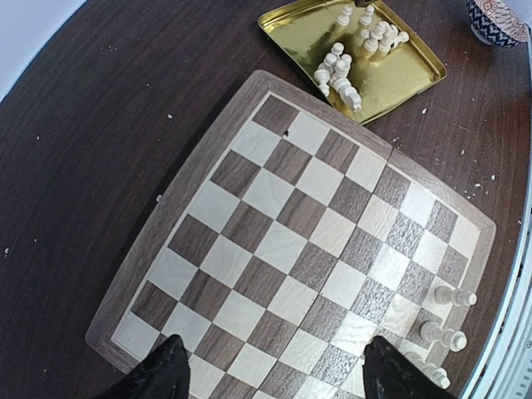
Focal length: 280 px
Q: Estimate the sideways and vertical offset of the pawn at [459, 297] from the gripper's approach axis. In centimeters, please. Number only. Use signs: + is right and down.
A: (14.3, 5.0)
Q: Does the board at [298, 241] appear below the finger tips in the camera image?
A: no
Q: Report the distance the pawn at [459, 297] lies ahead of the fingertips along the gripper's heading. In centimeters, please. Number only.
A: 7.2
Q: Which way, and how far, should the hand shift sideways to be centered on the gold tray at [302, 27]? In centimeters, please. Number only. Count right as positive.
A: 3.0
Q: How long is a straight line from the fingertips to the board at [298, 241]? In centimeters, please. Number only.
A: 12.2
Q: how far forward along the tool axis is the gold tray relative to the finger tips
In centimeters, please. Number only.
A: 28.4
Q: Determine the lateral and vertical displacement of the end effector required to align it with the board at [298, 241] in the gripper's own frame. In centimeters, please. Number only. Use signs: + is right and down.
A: (1.6, 2.3)
